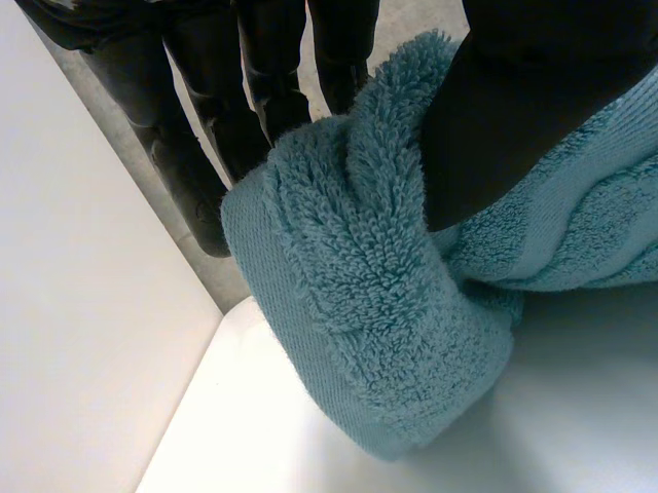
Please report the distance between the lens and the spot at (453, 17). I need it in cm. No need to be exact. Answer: Approximately 58 centimetres
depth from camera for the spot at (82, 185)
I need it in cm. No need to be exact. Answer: Approximately 48 centimetres
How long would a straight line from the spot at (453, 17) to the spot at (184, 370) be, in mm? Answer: Approximately 607 millimetres
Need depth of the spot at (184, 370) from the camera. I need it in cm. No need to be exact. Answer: Approximately 48 centimetres
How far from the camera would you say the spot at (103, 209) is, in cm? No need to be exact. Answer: Approximately 49 centimetres
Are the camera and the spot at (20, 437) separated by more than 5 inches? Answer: Yes
